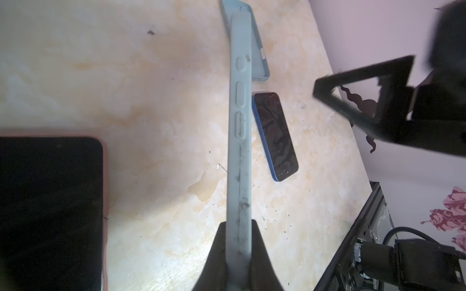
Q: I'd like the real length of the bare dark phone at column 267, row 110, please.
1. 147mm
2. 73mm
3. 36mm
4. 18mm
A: 1.
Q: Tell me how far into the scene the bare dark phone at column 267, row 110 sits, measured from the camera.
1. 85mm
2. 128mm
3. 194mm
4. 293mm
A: 4.
